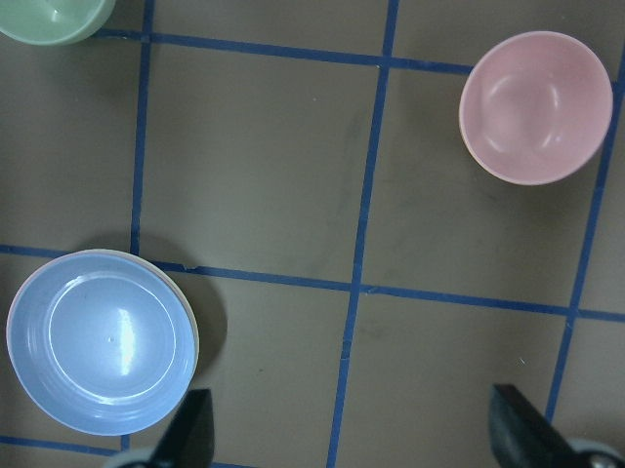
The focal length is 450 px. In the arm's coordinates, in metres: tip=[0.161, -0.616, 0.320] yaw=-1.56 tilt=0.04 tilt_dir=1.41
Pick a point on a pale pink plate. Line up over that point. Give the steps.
Pale pink plate: at (537, 95)
Going straight down, the gripper lands at: (337, 254)
Error right in the picture ≈ 0.200 m
Error up in the picture ≈ 0.158 m
Picture right, in the arm's axes = (cos(yaw), sin(yaw)) = (cos(-1.56), sin(-1.56)) = (0.011, -1.000)
Picture up, in the arm's axes = (-sin(yaw), cos(yaw)) = (1.000, 0.011)
Move = error right · picture right + error up · picture up = 0.200 · (0.011, -1.000) + 0.158 · (1.000, 0.011) = (0.160, -0.198) m
New position = tip + move = (0.161, -0.616) + (0.160, -0.198) = (0.321, -0.814) m
Length of the move = √(0.160² + (-0.198)²) = 0.255 m
Lined up before moving (within 0.02 m)? 0.255 ≥ 0.02, so no
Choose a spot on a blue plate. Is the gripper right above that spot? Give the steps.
Blue plate: at (103, 343)
Going straight down, the gripper lands at: (337, 254)
Error right in the picture ≈ -0.269 m
Error up in the picture ≈ -0.097 m
Picture right, in the arm's axes = (cos(yaw), sin(yaw)) = (cos(-1.56), sin(-1.56)) = (0.011, -1.000)
Picture up, in the arm's axes = (-sin(yaw), cos(yaw)) = (1.000, 0.011)
Move = error right · picture right + error up · picture up = -0.269 · (0.011, -1.000) + (-0.097) · (1.000, 0.011) = (-0.100, 0.268) m
New position = tip + move = (0.161, -0.616) + (-0.100, 0.268) = (0.061, -0.348) m
Length of the move = √((-0.100)² + 0.268²) = 0.286 m
Lined up (within 0.02 m)? 0.286 ≥ 0.02, so no
